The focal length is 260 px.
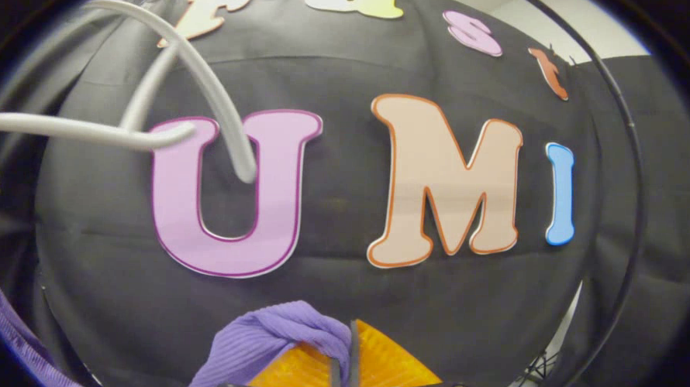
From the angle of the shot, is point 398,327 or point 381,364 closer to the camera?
point 381,364

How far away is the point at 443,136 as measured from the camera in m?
0.374

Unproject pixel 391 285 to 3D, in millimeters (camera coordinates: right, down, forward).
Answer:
(75, 163, 362)

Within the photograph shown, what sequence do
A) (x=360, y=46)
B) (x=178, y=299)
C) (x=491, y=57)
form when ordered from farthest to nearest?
1. (x=491, y=57)
2. (x=360, y=46)
3. (x=178, y=299)

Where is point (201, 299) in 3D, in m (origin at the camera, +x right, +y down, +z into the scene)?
(-0.226, 0.181, 0.308)

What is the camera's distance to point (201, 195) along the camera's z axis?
1.106ft

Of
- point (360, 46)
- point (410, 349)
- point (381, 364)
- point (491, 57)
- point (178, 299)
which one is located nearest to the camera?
point (381, 364)

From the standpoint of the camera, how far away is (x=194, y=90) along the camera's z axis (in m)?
0.343

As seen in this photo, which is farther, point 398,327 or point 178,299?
point 398,327

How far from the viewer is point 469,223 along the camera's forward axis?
0.388 meters

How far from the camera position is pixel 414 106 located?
361mm

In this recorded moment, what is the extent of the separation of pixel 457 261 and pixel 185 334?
1.637ft

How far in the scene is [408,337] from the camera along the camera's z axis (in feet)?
1.177

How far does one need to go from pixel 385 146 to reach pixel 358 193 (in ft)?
0.303

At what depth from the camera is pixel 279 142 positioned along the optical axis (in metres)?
0.347

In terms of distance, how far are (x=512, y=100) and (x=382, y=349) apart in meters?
0.638

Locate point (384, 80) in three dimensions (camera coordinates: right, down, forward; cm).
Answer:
(6.8, -22.7, 39.0)

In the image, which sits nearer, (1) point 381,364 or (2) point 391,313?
(1) point 381,364

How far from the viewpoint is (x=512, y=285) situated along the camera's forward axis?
41.3 centimetres

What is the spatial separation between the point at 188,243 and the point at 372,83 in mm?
416

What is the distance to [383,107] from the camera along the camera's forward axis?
35.0 cm

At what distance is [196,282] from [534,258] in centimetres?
68.4

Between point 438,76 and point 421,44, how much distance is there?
0.111m
